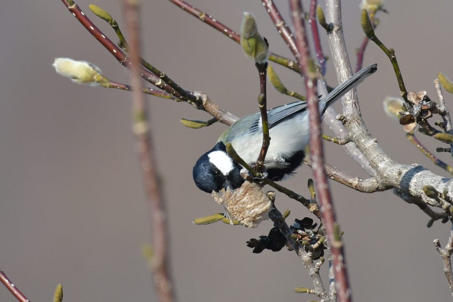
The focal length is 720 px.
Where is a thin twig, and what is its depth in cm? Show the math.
Position in the image: (263, 115)
Edge pixels: (263, 63), (263, 171)
Size in the image = 171 − 63 = 108 px
Real size ≈ 6.3 cm
Depth = focal length × real size / size in the image = 720 × 6.3 / 108 = 42.0 cm
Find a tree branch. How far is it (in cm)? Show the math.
Position in the image: (300, 253)
Edge pixels: (272, 208), (332, 301)
Size in the image = √((332 − 272)² + (301 − 208)²) = 111 px
Real size ≈ 7.1 cm
Depth = focal length × real size / size in the image = 720 × 7.1 / 111 = 46.1 cm
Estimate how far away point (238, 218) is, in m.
0.496
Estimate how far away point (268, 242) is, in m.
0.478
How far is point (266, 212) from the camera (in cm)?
49.2
